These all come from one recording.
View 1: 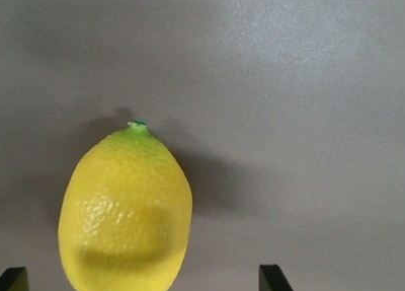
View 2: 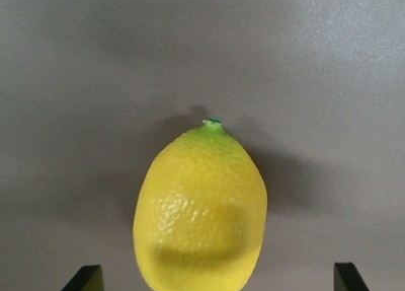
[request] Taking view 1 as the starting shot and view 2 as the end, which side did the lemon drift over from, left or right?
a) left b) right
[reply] a
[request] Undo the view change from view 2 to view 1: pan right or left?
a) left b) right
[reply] a
